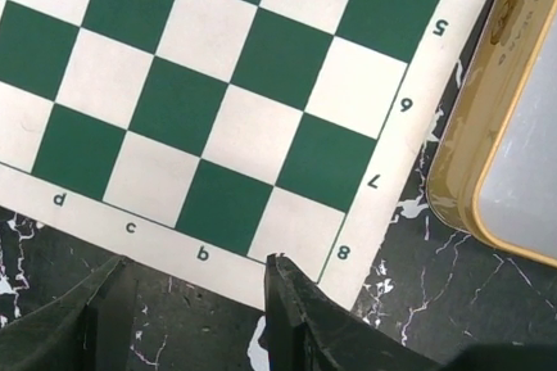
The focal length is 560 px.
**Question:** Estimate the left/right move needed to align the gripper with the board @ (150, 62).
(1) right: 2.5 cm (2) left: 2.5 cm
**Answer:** (2) left: 2.5 cm

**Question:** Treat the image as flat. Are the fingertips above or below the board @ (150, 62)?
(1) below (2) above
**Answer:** (1) below

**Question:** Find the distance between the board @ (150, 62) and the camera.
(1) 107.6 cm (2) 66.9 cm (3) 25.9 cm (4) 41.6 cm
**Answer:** (3) 25.9 cm

